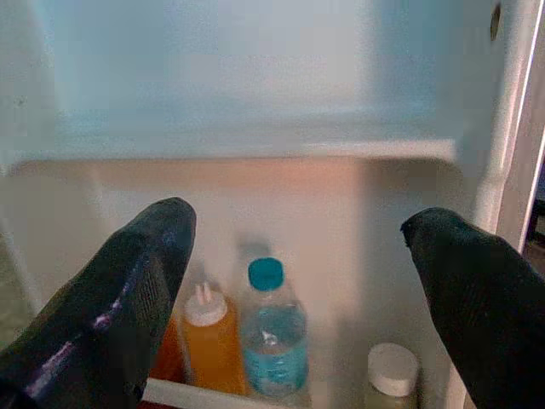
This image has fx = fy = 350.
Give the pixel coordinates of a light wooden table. I don't see any light wooden table in this image.
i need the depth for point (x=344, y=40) 20.1 centimeters
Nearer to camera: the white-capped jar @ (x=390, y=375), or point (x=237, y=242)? the white-capped jar @ (x=390, y=375)
